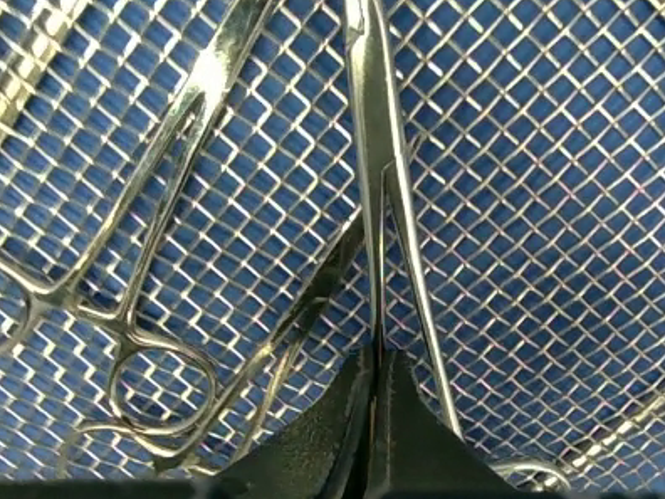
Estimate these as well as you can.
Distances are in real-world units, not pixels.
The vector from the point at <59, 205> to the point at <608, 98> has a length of 109 mm.
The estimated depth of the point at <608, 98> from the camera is 122 mm.
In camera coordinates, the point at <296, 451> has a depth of 86 mm.
